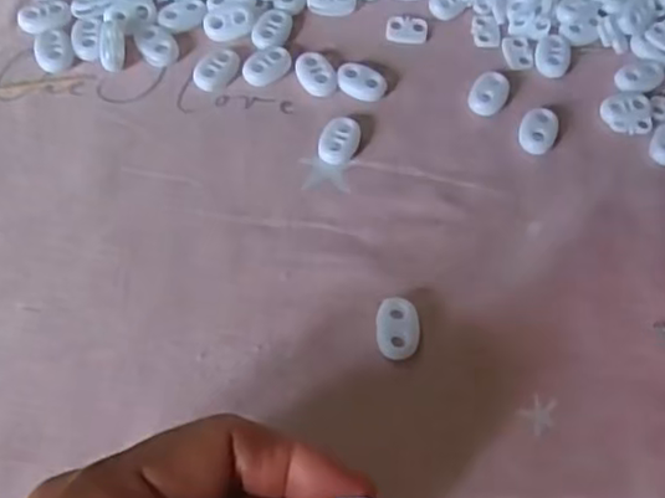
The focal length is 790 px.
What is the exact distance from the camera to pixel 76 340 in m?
0.280

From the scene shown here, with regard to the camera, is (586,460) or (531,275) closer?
(586,460)

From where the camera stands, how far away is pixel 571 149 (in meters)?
0.325

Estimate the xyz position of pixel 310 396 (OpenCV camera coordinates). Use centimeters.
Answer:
(-0.8, 5.1, 27.2)

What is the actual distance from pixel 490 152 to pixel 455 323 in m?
0.080

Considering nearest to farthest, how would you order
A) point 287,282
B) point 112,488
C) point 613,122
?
1. point 112,488
2. point 287,282
3. point 613,122

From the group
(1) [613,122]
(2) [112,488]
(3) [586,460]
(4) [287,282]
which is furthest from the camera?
(1) [613,122]

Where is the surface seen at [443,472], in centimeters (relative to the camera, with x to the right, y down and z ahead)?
(3.7, 7.4, 26.4)

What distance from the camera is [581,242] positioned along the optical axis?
0.996ft

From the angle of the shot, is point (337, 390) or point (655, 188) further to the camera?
point (655, 188)

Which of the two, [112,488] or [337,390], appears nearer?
[112,488]

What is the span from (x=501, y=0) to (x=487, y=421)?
0.194 m

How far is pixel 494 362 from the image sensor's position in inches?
11.08

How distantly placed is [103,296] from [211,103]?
9.5 cm

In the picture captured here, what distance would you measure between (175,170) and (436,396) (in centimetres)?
13.4

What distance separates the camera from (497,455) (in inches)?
10.53

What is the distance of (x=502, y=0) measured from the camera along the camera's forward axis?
1.165 feet

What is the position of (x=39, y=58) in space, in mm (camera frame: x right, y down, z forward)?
(-124, -81, 335)

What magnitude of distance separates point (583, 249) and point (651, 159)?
0.183 feet

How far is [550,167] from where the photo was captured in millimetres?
321

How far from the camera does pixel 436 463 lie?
265mm

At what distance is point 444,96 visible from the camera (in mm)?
338

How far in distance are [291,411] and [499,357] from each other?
0.076m
